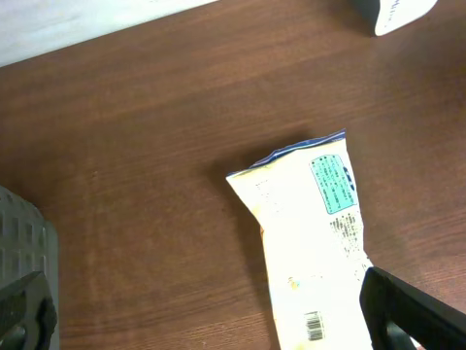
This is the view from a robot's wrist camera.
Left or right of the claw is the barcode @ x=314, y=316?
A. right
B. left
A.
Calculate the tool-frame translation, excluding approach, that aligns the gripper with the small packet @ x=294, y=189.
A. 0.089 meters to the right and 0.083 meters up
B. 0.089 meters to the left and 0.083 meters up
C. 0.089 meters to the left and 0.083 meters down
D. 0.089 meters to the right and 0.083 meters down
D.
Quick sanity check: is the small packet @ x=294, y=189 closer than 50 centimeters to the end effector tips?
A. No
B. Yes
B.
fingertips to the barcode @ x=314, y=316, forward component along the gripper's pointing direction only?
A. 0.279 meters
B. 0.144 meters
B.
